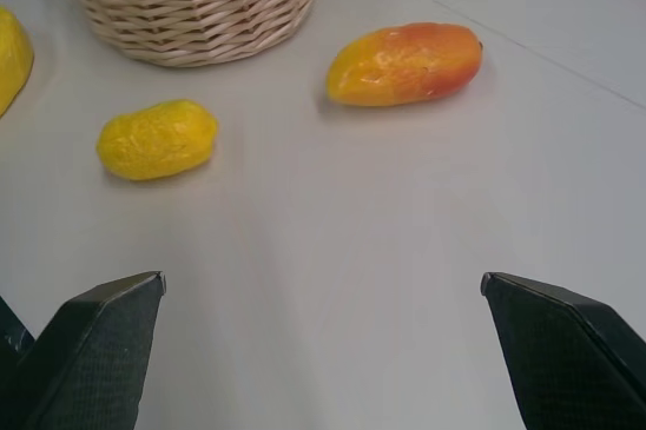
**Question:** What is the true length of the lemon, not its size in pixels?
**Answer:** Approx. 75mm

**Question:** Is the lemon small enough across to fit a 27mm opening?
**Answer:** No

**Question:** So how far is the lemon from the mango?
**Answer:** Approx. 165mm

